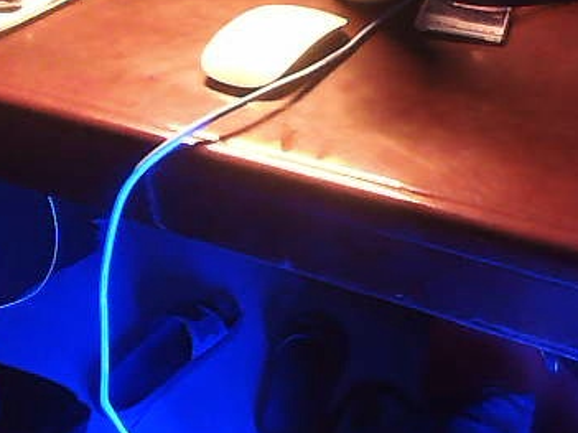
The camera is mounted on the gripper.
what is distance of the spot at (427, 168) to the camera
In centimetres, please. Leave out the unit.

36.6

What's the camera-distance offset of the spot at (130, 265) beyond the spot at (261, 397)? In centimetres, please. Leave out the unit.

24.6

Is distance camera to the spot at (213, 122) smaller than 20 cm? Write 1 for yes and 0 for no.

0

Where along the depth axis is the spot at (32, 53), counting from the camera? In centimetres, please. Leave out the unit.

47.6

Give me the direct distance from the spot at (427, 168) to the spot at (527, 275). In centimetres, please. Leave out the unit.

7.2

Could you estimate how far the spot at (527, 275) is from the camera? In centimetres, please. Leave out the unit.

32.9

